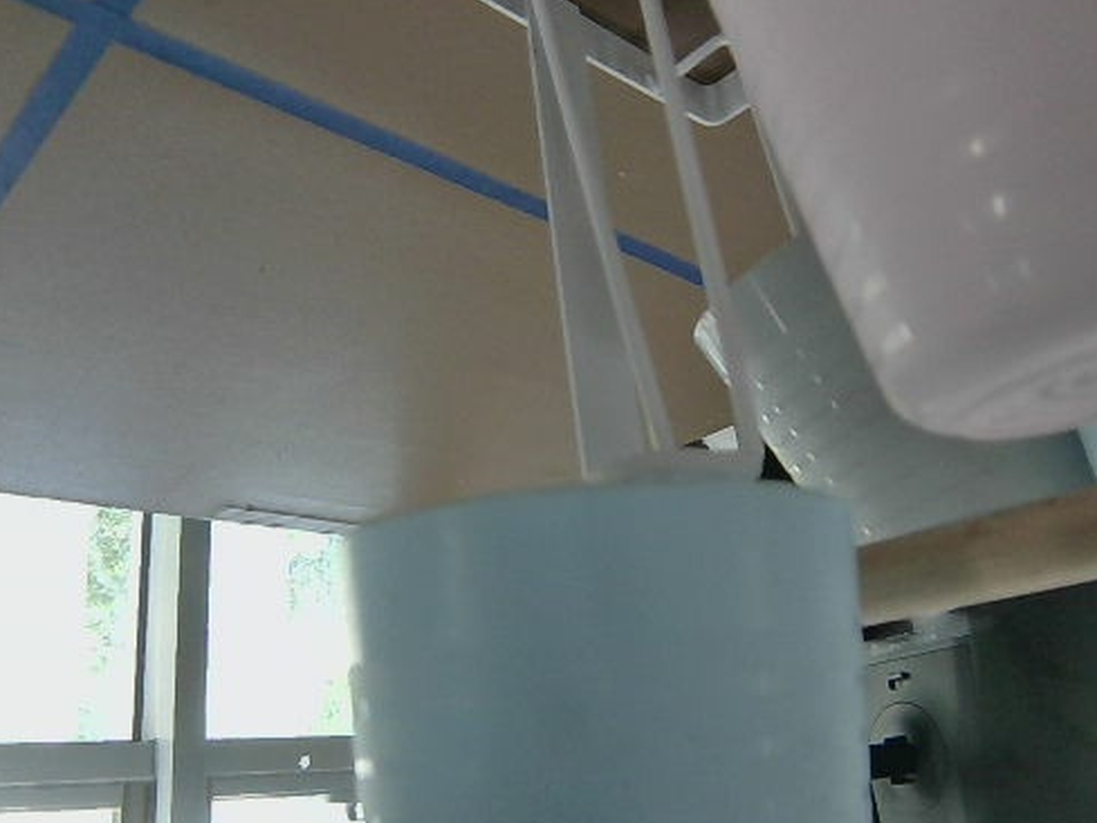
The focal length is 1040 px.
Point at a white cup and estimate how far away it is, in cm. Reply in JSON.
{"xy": [609, 689], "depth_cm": 9.3}
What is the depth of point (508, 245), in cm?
38.9
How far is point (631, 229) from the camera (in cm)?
38.6
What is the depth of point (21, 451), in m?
0.542
